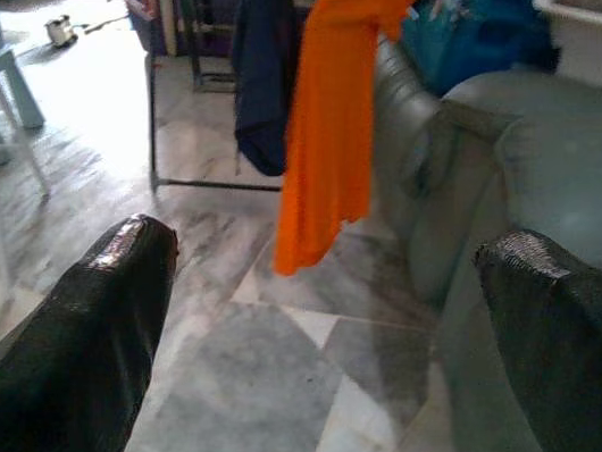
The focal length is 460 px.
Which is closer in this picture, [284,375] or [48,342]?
[48,342]

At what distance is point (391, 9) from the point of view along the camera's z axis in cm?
78.8

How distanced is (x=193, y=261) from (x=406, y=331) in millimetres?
538

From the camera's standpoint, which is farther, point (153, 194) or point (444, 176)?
point (153, 194)

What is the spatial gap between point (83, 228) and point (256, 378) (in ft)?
2.117

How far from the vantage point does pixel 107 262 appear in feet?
0.245

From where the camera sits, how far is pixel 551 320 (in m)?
0.076

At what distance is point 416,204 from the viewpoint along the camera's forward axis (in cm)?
103.2

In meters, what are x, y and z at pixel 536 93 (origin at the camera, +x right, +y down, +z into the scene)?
(0.377, -0.212, 0.751)

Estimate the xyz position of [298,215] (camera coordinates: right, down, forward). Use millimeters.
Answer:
(-7, -19, 856)

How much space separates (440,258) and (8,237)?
1.058 m

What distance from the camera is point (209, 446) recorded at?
0.814 metres

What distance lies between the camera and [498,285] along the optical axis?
0.094m

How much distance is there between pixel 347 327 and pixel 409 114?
487mm

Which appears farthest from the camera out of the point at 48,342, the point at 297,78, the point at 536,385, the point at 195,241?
the point at 195,241

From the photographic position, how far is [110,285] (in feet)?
0.228

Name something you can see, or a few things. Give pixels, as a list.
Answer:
- orange shirt [337, 105]

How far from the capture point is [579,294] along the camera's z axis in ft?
0.235
